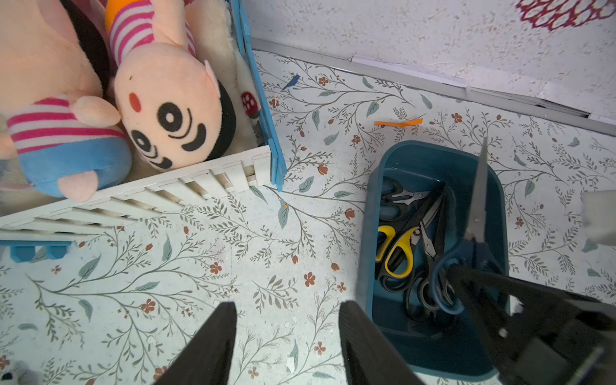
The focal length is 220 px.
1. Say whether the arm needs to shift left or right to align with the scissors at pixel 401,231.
right
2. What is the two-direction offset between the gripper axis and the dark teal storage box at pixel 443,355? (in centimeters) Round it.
right by 18 cm; down by 20 cm
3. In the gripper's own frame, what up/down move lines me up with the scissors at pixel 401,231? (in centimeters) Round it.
down by 10 cm
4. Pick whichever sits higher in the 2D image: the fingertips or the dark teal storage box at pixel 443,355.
the fingertips
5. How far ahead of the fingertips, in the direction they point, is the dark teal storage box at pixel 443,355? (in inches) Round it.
around 3 in
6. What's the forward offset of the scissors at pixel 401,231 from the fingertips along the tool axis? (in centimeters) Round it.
around 19 cm
